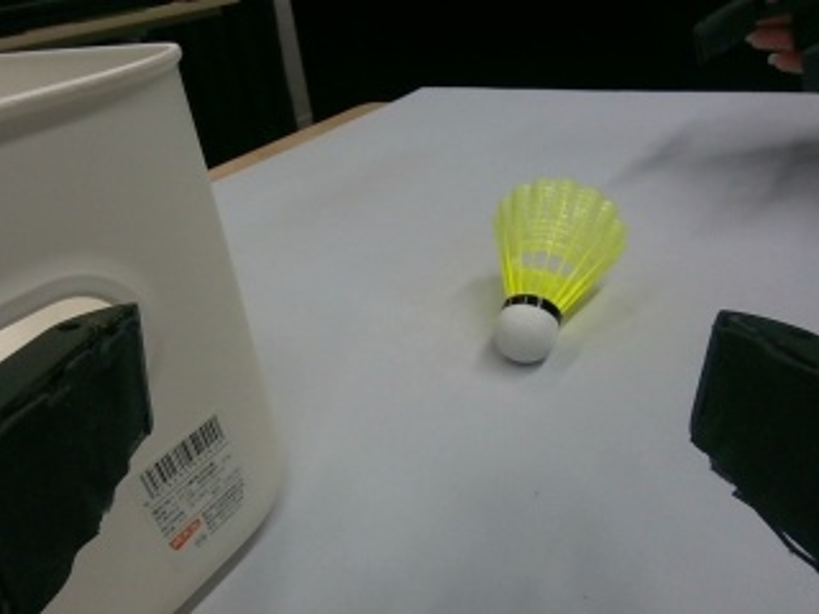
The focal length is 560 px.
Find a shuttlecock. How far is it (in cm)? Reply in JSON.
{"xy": [559, 223], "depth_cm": 25.6}
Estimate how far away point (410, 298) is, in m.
0.31
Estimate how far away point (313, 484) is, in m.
0.21
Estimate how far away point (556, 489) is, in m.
0.19
